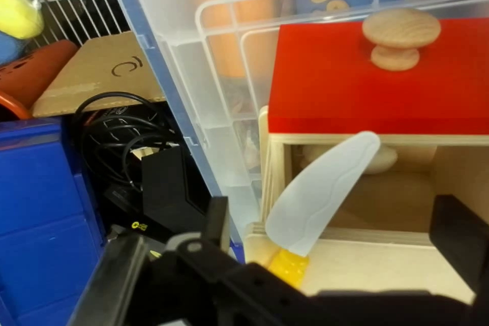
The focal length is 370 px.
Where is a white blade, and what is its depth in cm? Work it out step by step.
Position in the image: (319, 196)
Edges: (300, 172), (342, 200)
Size in pixels = sqrt((342 - 300)^2 + (200 - 172)^2) = 50 px
Physical size: about 2.2 cm
Depth = focal length * physical size / size in pixels = 370 * 2.2 / 50 = 16.3 cm
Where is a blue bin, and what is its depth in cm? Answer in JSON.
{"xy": [17, 176], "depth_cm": 41.4}
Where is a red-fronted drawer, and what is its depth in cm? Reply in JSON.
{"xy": [388, 99], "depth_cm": 15.6}
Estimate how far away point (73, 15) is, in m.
0.622
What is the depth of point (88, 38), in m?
0.645
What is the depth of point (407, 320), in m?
0.083
